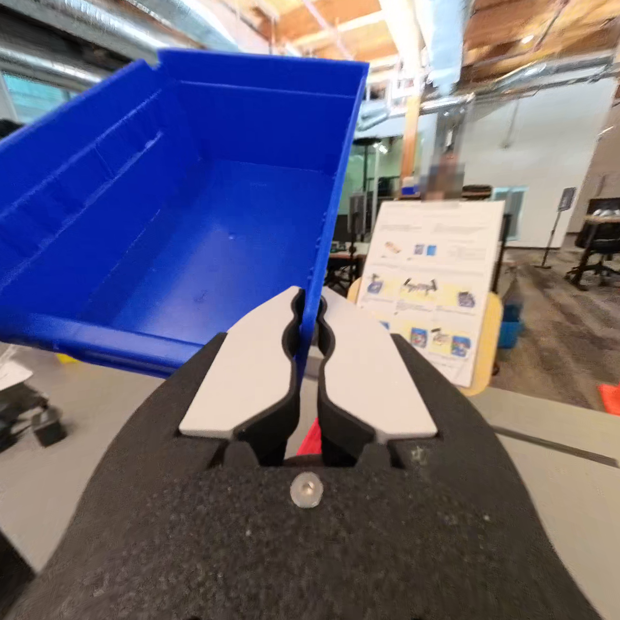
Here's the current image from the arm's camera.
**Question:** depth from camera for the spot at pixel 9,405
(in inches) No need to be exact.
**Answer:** ~27 in

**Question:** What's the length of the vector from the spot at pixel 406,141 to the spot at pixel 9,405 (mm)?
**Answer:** ~5345 mm

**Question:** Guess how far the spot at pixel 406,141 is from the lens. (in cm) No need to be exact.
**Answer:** ~435 cm

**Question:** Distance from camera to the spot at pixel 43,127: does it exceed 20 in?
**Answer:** No

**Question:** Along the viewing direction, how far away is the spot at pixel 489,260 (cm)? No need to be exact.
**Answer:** ~58 cm

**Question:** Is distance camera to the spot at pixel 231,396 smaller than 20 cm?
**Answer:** Yes

